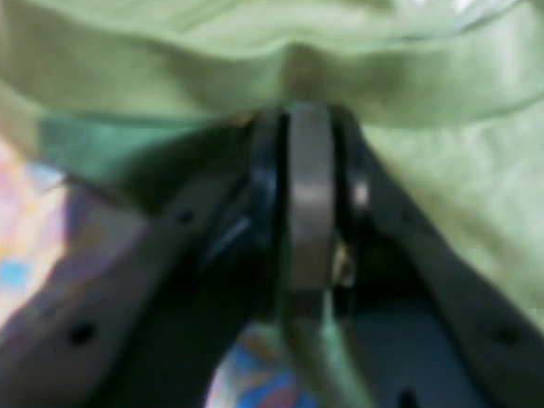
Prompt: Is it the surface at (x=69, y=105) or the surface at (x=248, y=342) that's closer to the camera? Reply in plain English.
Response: Between the surface at (x=69, y=105) and the surface at (x=248, y=342), the one more in the foreground is the surface at (x=69, y=105).

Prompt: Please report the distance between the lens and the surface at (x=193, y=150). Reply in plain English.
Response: The surface at (x=193, y=150) appears at a camera distance of 120 mm.

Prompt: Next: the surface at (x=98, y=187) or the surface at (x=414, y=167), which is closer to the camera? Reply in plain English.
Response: The surface at (x=98, y=187) and the surface at (x=414, y=167) differ in depth, and the closer of them is the surface at (x=98, y=187).

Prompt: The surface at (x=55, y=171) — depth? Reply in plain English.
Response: From the viewpoint of this photo, the surface at (x=55, y=171) is 128 mm away.

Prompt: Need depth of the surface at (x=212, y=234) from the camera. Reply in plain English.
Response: The distance between the lens and the surface at (x=212, y=234) is 83 mm.

